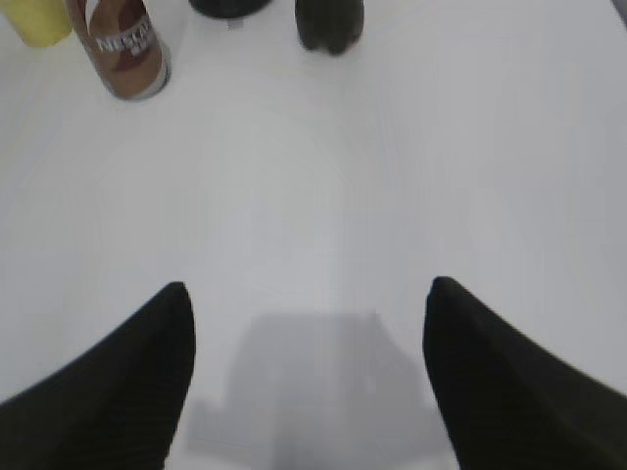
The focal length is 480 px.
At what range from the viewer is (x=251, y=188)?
1.142ft

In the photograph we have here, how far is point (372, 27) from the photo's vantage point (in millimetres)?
432

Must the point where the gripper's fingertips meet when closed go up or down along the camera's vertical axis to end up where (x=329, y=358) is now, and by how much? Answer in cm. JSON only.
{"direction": "down", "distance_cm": 5.7}

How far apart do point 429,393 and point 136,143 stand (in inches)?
10.98

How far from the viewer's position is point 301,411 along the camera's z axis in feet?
0.875

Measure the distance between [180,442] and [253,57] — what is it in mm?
308

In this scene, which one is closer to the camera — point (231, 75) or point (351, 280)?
point (351, 280)

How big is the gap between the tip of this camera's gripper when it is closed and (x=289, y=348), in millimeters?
173

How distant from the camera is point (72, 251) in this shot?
33.0cm

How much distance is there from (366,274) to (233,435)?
0.396ft

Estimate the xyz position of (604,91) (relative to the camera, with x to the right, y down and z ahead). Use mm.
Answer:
(222, -96, 372)

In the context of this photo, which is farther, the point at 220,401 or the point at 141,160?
the point at 141,160

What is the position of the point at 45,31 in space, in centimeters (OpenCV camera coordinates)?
(-24.4, -16.8, 43.8)

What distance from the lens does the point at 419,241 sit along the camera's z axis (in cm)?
31.7

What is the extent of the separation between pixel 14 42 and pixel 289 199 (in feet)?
1.076

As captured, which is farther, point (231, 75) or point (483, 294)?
point (231, 75)

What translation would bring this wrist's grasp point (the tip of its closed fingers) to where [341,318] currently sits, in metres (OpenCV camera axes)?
(0.017, 0.036, 0.171)

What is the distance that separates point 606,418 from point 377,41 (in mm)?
400

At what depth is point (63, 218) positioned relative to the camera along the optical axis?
1.132 feet

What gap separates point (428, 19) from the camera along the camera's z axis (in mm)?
432

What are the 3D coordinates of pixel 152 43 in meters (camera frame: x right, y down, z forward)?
(-0.125, -0.133, 0.371)

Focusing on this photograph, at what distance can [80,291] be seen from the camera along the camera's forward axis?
314 millimetres

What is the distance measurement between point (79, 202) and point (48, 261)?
49 mm

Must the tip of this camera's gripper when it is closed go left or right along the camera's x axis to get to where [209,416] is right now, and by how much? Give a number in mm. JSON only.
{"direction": "left", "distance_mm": 58}

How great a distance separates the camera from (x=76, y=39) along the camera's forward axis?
17.77 inches
